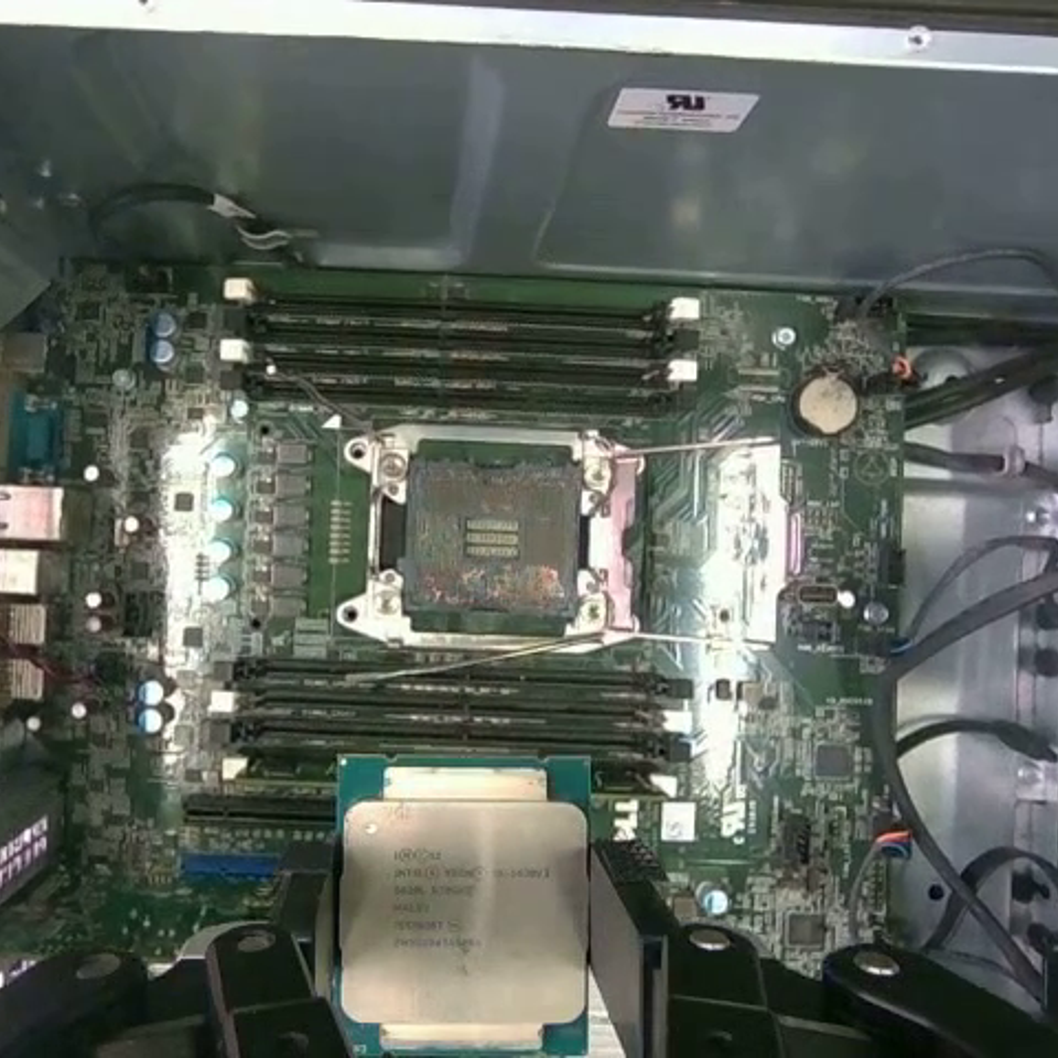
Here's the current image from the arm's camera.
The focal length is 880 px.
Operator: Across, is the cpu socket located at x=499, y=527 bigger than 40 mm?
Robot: Yes.
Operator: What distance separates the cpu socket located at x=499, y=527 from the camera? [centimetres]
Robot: 29.9 cm.
